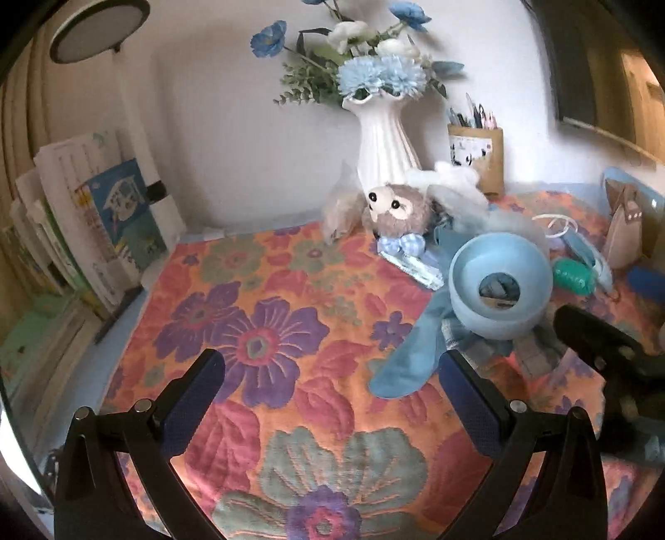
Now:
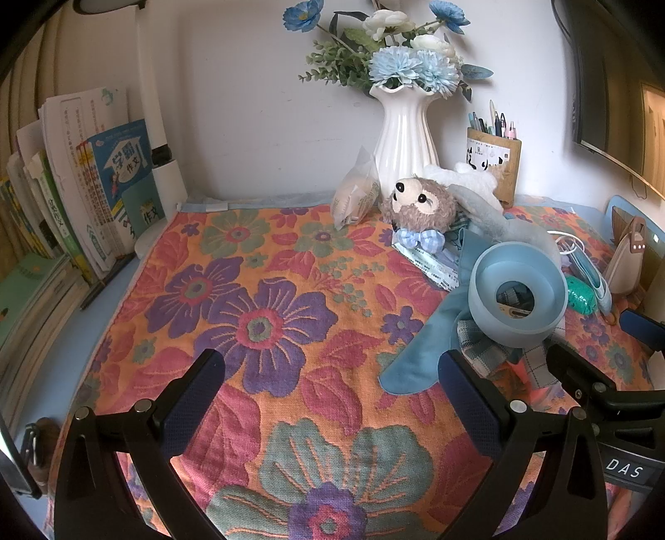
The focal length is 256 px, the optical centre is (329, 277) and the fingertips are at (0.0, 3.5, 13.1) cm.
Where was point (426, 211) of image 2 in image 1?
[401, 217]
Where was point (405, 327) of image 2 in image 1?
[395, 332]
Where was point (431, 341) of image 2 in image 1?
[419, 342]
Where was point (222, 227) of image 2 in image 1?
[221, 255]
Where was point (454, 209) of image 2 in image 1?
[427, 210]
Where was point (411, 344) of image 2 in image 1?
[400, 348]
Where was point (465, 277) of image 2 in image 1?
[446, 276]
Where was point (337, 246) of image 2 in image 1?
[328, 260]
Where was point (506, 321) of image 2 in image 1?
[489, 315]
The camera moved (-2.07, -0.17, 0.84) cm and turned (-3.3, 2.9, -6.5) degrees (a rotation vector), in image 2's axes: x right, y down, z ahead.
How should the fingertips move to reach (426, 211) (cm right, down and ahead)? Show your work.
Same point in image 1: (401, 217)
Lens distortion: too large to triangulate
Depth ~ 17.0 cm
Right of the camera ~ 6.9 cm
Down from the camera ~ -4.7 cm
From the fingertips = (right, down, depth) - fingertips = (6.9, -4.7, 17.0) - (0.0, 3.5, 13.1) = (6.9, -8.2, 3.9) cm
If I closed now, would that point be between the fingertips? no
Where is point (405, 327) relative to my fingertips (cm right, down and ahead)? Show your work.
Same point in image 1: (395, 332)
Lens distortion: small
Without the rotation = (395, 332) rotated by (3.3, -2.9, 6.5) degrees = (375, 322)
Parallax in x = 375 - 405 = -30 px
Pixels from centre = 375 - 329 = 46 px
Depth = (focal length * move right - pixels from centre * move ahead) / parallax = (256 * (-2.07) - 46 * 0.84) / (-30) = (-529.92 - 38.64) / (-30) = -568.56 / (-30) = 19.0 cm
Right of the camera ~ 5.9 cm
Down from the camera ~ 3.9 cm
From the fingertips = (right, down, depth) - fingertips = (5.9, 3.9, 19.0) - (0.0, 3.5, 13.1) = (5.9, 0.4, 5.9) cm
If I closed now, would that point be between the fingertips? no
